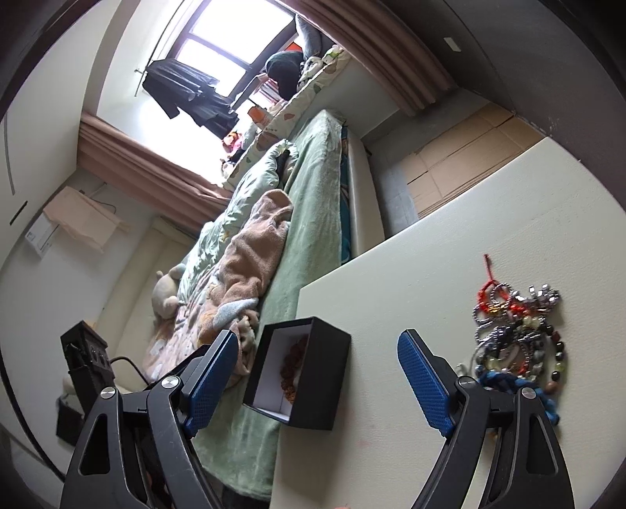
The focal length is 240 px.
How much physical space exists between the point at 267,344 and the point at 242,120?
2580mm

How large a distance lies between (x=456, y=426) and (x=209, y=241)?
1334 millimetres

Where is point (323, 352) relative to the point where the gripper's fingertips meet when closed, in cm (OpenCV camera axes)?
(0.6, 4.8, 10.6)

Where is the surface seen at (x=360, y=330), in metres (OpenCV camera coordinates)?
(0.050, 0.068, 0.263)

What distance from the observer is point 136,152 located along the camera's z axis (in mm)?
1510

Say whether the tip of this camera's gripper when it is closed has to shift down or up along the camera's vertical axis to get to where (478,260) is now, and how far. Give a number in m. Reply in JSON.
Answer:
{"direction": "up", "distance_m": 0.045}

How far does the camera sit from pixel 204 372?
0.08m

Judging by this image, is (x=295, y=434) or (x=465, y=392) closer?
(x=465, y=392)

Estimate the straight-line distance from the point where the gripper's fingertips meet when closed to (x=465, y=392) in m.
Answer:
0.08

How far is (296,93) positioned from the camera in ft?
4.36

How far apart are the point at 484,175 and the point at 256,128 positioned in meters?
2.08

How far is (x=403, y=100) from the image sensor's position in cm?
112.3

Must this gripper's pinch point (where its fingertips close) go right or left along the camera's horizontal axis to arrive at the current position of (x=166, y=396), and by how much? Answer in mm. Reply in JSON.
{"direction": "left", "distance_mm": 52}

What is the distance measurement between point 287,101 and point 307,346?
1.78 metres

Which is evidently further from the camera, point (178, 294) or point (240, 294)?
point (178, 294)

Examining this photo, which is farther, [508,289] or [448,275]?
[448,275]

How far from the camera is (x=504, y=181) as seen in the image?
0.18 m

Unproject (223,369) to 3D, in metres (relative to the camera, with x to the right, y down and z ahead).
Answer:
(-0.039, 0.042, 0.090)

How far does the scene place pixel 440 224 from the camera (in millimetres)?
240

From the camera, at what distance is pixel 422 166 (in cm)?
101.1

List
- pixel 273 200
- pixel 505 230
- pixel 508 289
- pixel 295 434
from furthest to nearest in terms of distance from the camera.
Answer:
pixel 273 200 > pixel 295 434 > pixel 505 230 > pixel 508 289

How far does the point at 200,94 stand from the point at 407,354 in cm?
239.2

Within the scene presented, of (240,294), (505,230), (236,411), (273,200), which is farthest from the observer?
(273,200)

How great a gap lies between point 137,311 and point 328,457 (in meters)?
2.19

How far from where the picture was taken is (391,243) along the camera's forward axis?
0.29m

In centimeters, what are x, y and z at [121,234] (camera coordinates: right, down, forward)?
(-201.1, -36.3, 187.8)

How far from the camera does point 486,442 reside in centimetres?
10.4
